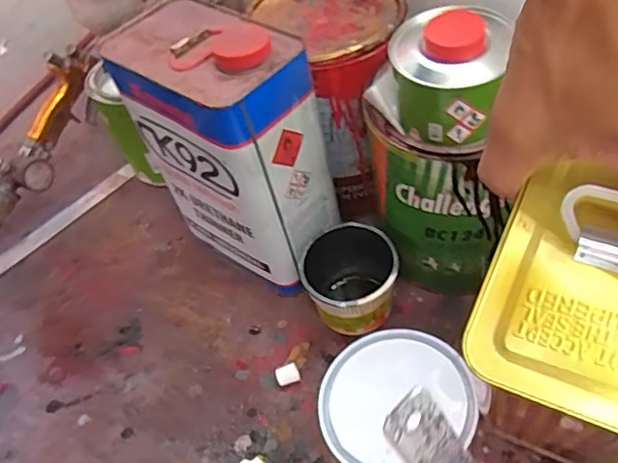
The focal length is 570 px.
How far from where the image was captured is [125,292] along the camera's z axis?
68.3cm

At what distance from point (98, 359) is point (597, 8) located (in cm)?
57.4

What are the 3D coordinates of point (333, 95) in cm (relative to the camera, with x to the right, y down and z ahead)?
(2.5, -12.8, 55.4)

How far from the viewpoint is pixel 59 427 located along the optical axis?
577mm

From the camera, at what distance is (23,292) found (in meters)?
0.710

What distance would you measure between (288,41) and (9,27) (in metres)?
0.890

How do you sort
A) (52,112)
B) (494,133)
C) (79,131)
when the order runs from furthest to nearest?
(79,131)
(52,112)
(494,133)

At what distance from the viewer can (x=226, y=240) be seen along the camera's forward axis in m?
0.614

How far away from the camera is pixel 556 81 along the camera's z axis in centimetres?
21.2

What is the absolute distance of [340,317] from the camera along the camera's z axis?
535 mm

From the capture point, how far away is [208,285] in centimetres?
65.4

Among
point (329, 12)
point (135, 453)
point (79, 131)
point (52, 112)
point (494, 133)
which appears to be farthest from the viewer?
point (79, 131)

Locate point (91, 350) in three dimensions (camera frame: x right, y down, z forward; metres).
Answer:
(-0.230, 0.128, 0.631)

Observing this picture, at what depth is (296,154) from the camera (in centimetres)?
51.9

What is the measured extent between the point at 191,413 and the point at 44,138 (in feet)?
1.456

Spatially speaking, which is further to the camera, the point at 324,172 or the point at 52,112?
the point at 52,112

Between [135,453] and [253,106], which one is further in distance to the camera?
[135,453]

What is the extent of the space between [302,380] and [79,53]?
21.08 inches

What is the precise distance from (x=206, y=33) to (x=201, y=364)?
313mm

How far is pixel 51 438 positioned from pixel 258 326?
22.3 centimetres

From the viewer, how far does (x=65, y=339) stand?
25.53 inches

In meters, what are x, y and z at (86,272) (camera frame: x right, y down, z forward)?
(-0.263, 0.051, 0.713)

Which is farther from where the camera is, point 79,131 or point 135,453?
point 79,131
